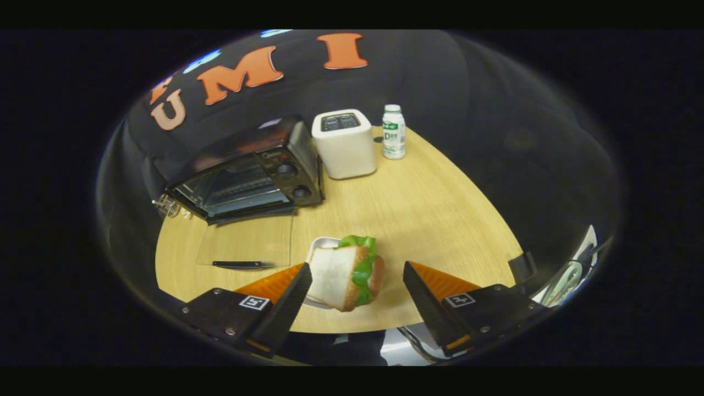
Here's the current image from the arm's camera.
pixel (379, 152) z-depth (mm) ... 472
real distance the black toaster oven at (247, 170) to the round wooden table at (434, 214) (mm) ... 425
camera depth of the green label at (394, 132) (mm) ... 377
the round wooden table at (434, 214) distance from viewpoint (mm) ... 328
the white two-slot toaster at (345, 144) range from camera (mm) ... 326
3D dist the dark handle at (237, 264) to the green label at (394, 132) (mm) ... 462
